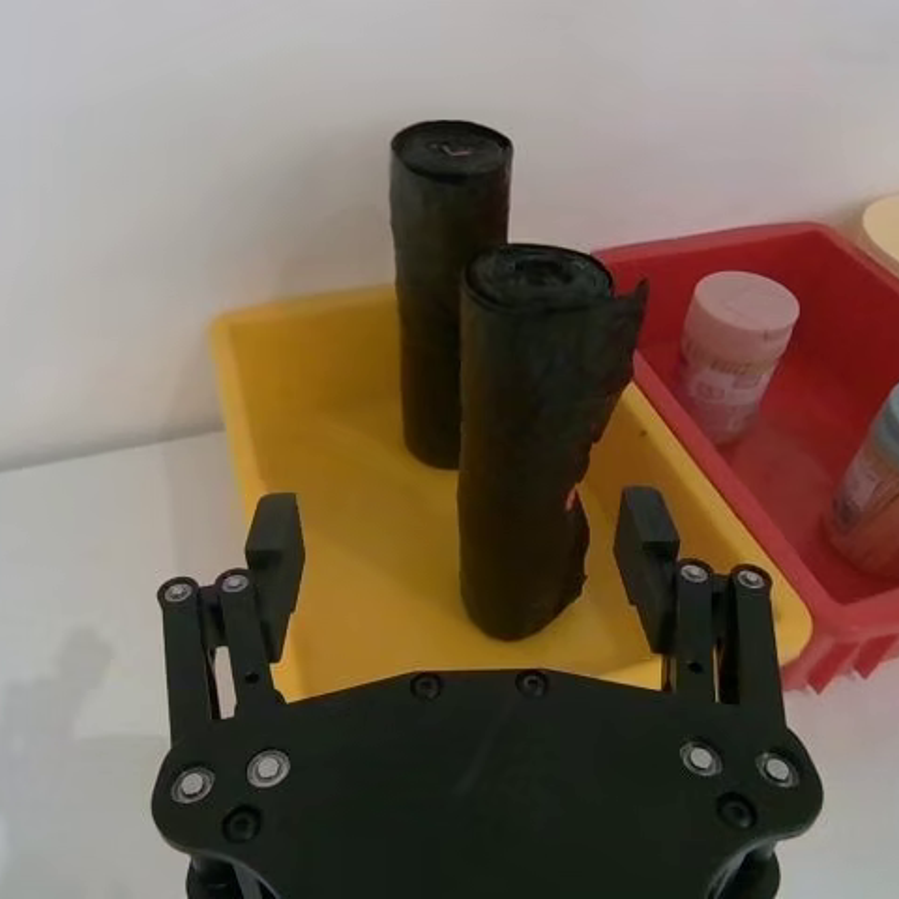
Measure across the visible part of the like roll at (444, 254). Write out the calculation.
True span ~ 16.0 cm
Edge pixels: (432, 464), (453, 120)
Span in the image = sqrt((453 - 432)**2 + (464 - 120)**2) = 345 px
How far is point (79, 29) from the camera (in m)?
0.255
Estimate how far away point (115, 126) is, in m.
0.279
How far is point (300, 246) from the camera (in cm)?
34.2
